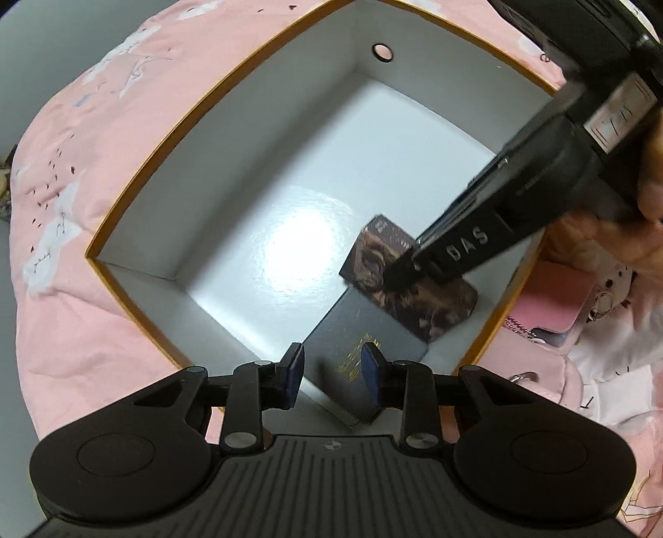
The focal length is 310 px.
(1) What's the distance to the storage box at [290, 173] from the camera position? In mm, please. No need to be exact. Digits only.
Solution: 268
(2) Guess how far pixel [156, 45] is from the lens. In mm, please. No need to be exact. Digits only.
Solution: 413
(3) Find the distance between pixel [567, 192] and the camera. In mm, please. No need to be exact. Digits only.
Solution: 64
(4) At what distance from the camera does pixel [272, 272] appear? In mm, please. No need to be exact. Digits only.
Solution: 253
(5) What's the range from the camera to pixel [83, 150]? In mm, please. No need to be exact. Digits only.
Solution: 306
(6) Which has the larger distance to the camera, pixel [223, 341] or pixel [569, 192]?
Solution: pixel [223, 341]
(7) Camera distance of pixel [277, 504]? In mm, please. No need to be exact. Digits only.
Solution: 42
